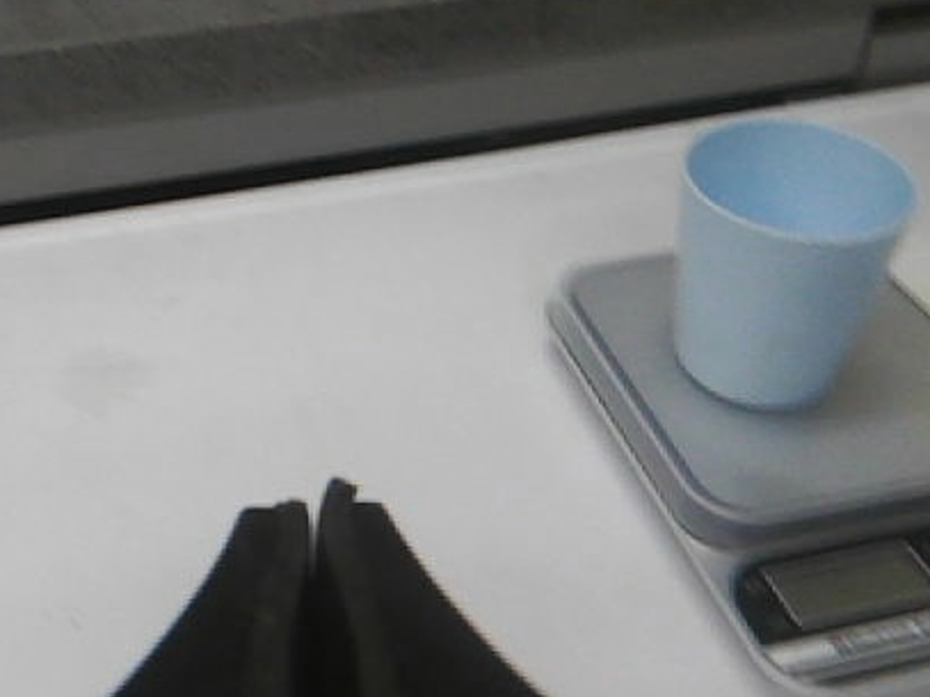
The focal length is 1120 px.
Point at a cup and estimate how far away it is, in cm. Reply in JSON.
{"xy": [789, 259], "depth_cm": 36.4}
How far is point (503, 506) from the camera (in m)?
0.431
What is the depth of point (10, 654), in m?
0.384
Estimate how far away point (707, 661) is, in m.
0.375
